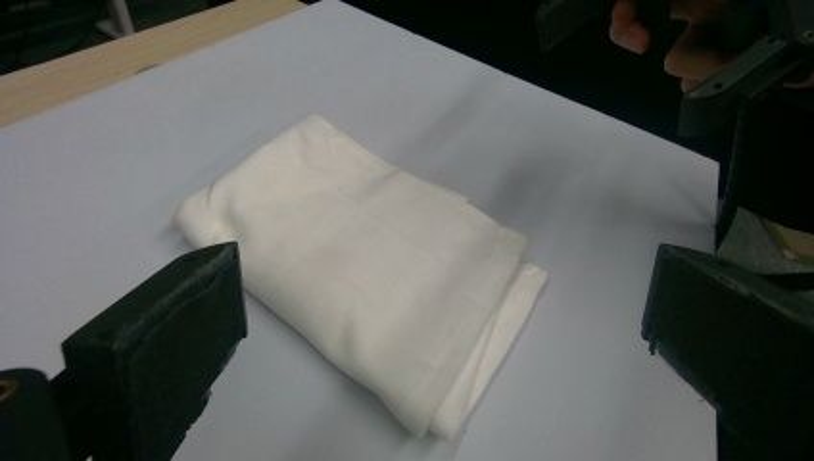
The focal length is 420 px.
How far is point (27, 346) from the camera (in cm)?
20.5
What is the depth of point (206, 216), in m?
0.247
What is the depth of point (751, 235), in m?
1.490
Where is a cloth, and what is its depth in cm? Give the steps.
Location: (383, 266)
Endpoints: (255, 151), (499, 362)
Size in pixels = √((499 - 255)² + (362 - 151)²) = 323 px
Physical size ≈ 20.2 cm
Distance = focal length × physical size / size in pixels = 420 × 20.2 / 323 = 26.3 cm
